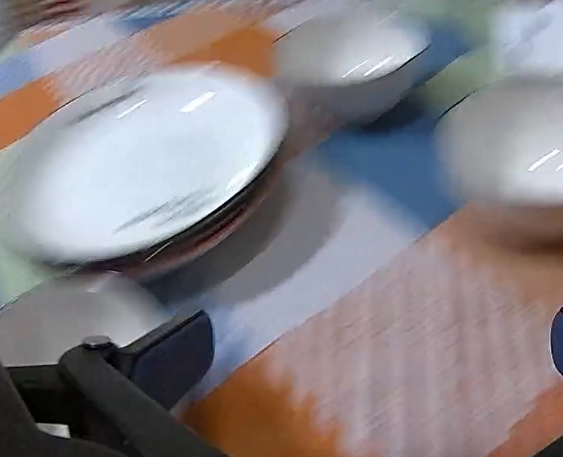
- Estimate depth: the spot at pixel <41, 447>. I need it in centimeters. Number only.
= 6.3
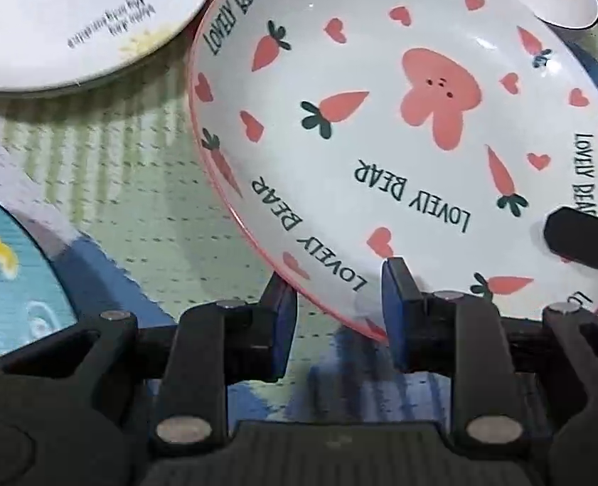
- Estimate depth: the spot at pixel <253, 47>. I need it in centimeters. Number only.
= 19.9
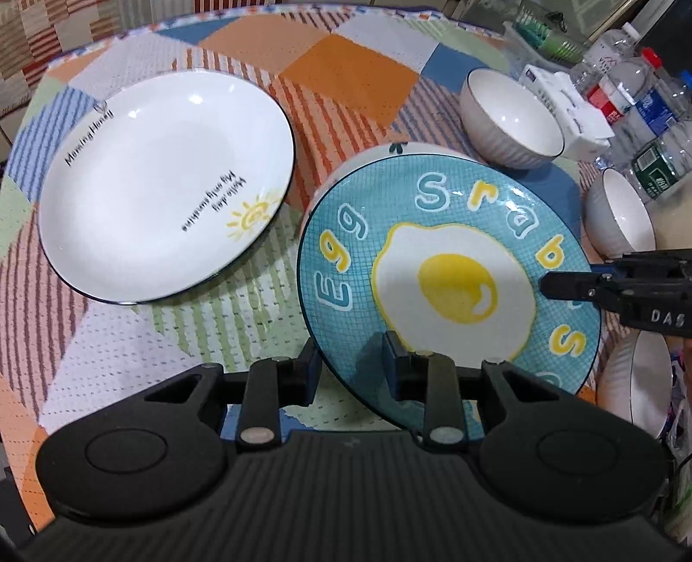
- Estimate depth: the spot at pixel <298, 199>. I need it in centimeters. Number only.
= 23.1
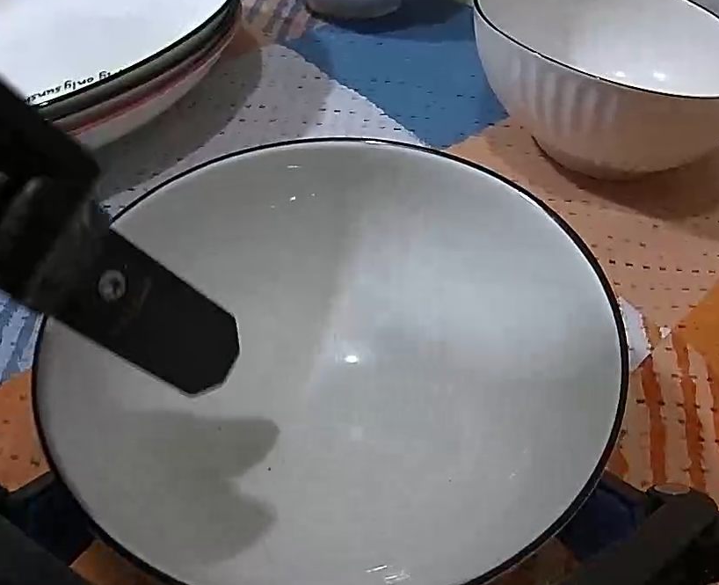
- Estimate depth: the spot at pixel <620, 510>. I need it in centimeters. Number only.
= 9.6
